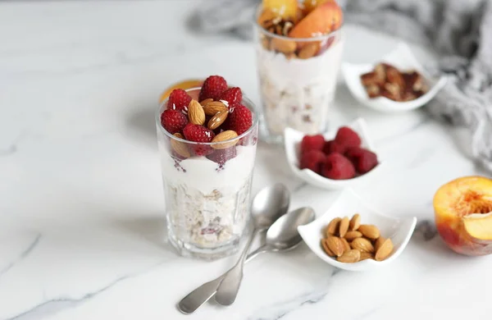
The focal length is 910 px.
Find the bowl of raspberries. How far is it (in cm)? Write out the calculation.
Pixel: (333, 156)
Endpoints: (286, 154), (380, 160)
Apparent size = √((380 - 286)² + (160 - 154)²) = 94 px
Real size ≈ 7.9 cm
Depth = focal length × real size / apparent size = 910 × 7.9 / 94 = 76.5 cm
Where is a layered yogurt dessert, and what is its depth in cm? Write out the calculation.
Pixel: (207, 166)
Endpoints: (206, 258), (209, 77)
Apparent size = √((209 - 206)² + (258 - 77)²) = 181 px
Real size ≈ 12.9 cm
Depth = focal length × real size / apparent size = 910 × 12.9 / 181 = 64.9 cm
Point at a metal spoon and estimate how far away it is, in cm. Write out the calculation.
Pixel: (273, 244)
Endpoints: (181, 311), (312, 211)
Apparent size = √((312 - 181)² + (311 - 211)²) = 165 px
Real size ≈ 12.7 cm
Depth = focal length × real size / apparent size = 910 × 12.7 / 165 = 70.0 cm
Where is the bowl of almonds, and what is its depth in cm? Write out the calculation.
Pixel: (357, 235)
Endpoints: (299, 232), (410, 236)
Apparent size = √((410 - 299)² + (236 - 232)²) = 111 px
Real size ≈ 8.4 cm
Depth = focal length × real size / apparent size = 910 × 8.4 / 111 = 68.9 cm
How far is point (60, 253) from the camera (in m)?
0.695
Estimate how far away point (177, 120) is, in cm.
63.7
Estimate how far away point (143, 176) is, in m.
0.779
